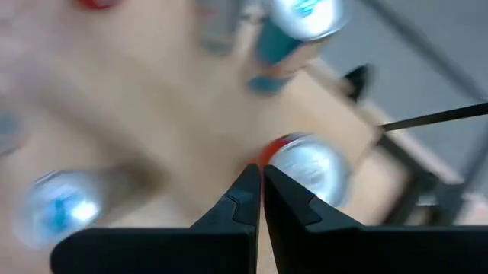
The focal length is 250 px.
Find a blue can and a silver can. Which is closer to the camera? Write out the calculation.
Blue can: pixel (302, 21), depth ≈ 15.8 cm
Silver can: pixel (217, 11), depth ≈ 20.3 cm
Compare the depths: 15.8 < 20.3
Closer to the camera: blue can
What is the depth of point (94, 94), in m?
0.263
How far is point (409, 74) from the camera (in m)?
1.370
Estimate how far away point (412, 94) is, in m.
1.357
